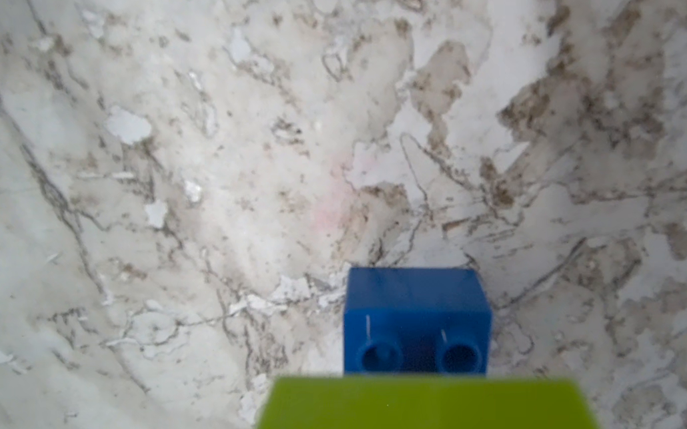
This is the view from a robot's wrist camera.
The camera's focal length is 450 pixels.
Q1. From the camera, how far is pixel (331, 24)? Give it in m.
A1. I'd estimate 0.094 m.

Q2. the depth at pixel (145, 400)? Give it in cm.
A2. That's 12.6 cm.

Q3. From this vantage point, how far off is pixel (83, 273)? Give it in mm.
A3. It's 116 mm away.

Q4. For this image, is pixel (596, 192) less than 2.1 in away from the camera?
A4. no

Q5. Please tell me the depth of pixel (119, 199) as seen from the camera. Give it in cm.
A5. 10.9 cm from the camera.

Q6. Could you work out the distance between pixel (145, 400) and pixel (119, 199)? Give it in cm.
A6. Looks like 5.2 cm.

